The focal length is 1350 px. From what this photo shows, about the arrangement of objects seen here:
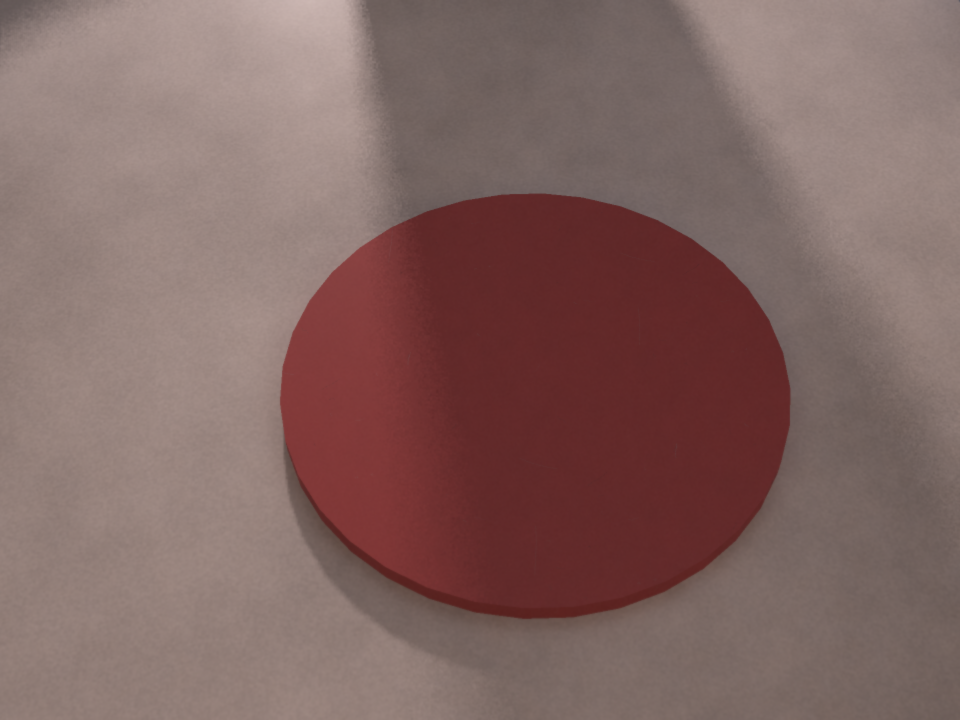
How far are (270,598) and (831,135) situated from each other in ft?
0.52

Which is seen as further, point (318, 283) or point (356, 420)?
point (318, 283)

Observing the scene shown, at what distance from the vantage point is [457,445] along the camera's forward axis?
0.24 meters

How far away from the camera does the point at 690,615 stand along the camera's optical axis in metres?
0.23

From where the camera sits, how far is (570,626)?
22.7 cm

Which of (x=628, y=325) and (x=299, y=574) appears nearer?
(x=299, y=574)

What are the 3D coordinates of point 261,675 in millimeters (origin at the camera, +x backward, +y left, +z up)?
(-223, 36, -52)

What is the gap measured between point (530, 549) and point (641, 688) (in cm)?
3.0

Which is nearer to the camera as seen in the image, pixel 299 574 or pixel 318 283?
pixel 299 574

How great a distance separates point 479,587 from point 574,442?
34mm

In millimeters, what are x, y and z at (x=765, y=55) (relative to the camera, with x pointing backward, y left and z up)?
(-313, -66, 71)

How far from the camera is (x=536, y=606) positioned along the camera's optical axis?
225 millimetres

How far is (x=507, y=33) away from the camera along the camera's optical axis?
12.56 inches

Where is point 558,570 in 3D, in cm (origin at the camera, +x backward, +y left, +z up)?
(-22.9, -1.3, -3.6)

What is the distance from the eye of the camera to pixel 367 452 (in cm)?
24.4

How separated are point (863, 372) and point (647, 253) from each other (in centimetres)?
4.8

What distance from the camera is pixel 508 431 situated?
246mm

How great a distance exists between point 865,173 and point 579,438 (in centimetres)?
9.6

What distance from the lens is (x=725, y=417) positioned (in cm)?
24.8

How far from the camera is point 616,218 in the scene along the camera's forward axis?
0.28m

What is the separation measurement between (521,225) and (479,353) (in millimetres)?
34
